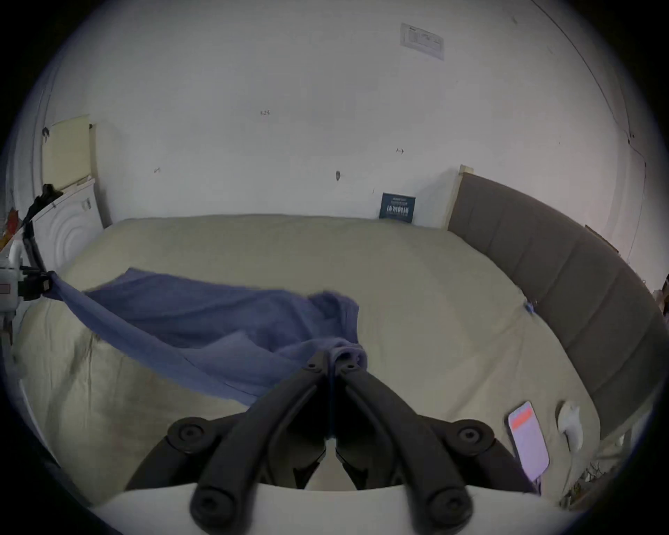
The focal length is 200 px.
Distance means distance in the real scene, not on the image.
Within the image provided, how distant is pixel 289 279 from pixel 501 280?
61.3 centimetres

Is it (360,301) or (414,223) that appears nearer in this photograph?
(360,301)

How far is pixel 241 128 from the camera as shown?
66.0 cm

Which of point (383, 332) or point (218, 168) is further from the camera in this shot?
point (218, 168)

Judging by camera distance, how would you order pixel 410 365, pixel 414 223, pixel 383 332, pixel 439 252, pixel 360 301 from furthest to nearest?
pixel 414 223, pixel 439 252, pixel 360 301, pixel 383 332, pixel 410 365

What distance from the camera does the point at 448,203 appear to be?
35.27 inches

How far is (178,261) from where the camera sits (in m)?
0.46

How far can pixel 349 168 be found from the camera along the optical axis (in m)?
0.81

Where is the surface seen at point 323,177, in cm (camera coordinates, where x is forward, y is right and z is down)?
(82.4, -4.8, -40.5)

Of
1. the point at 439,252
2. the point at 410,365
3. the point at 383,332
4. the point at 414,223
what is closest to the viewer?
the point at 410,365

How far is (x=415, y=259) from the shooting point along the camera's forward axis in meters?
0.57

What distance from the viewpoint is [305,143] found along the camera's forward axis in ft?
2.41

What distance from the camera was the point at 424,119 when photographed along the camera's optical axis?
26.60 inches

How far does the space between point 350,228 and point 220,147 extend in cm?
70.2

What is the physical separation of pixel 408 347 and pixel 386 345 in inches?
1.58

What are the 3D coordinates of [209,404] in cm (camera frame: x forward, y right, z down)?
(18.3, -16.2, 17.7)

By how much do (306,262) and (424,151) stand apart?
76.6 centimetres

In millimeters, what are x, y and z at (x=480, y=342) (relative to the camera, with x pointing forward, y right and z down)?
(309, 293, 149)

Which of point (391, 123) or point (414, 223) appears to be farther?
point (414, 223)

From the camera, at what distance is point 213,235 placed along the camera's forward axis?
61.8cm

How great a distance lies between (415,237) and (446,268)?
232mm

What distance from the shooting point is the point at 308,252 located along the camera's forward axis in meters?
0.56

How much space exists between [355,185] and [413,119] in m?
0.42
